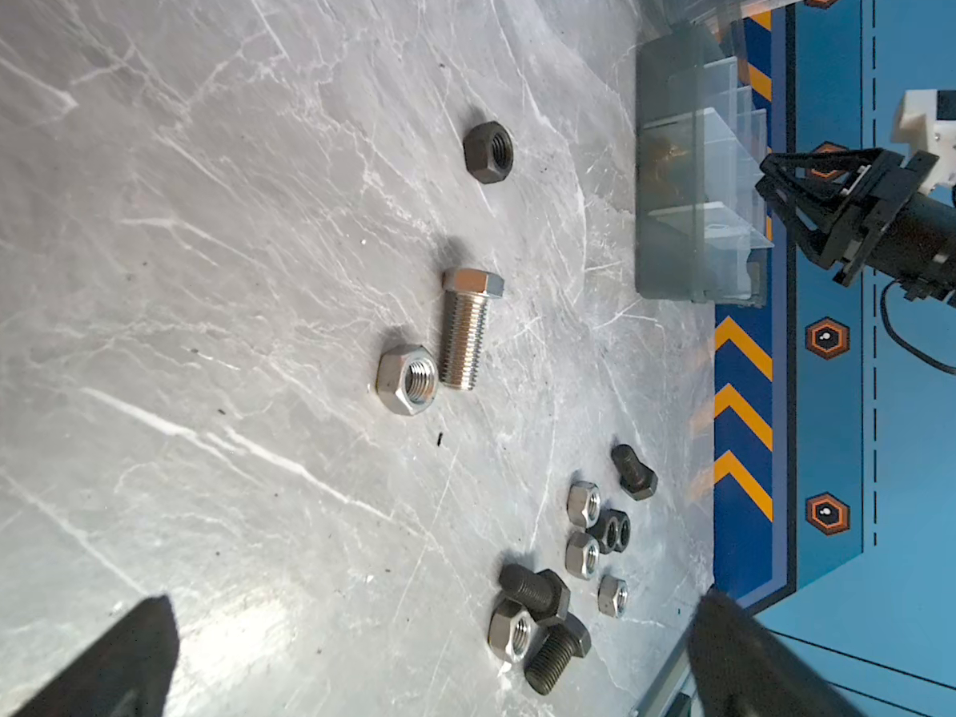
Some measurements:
### If you want to line up with the silver bolt at (474, 287), is it a left or a right move?
right

### I'm trying to aim at the black nut at (490, 147) — tell me the sideways and up/down shift. Give it in centimeters.
2.8cm right; 4.3cm up

### Q: lateral offset of the large silver nut at (410, 374) from the end effector's fingertips. Give it in centimeters.
0.8cm left

### camera to the large silver nut at (410, 374) distance pls
Give it in centimeters.
21.5cm

### Would a 6cm advance of the TCP along its approach vector fall short of the silver bolt at (474, 287)? Return a boolean.
true

